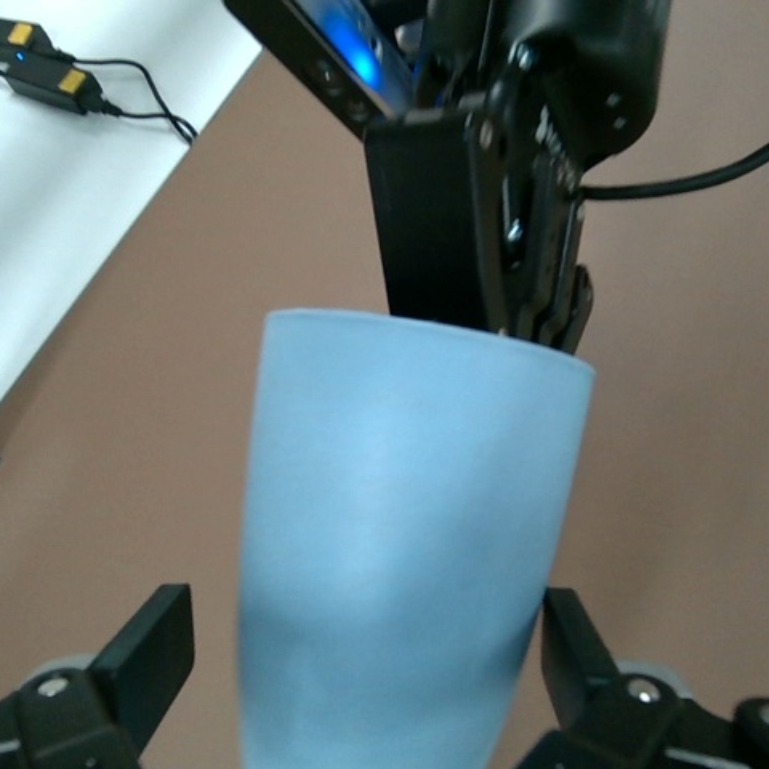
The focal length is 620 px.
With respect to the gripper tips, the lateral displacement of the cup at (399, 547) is one centimetre to the right.
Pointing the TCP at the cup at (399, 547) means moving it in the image up.
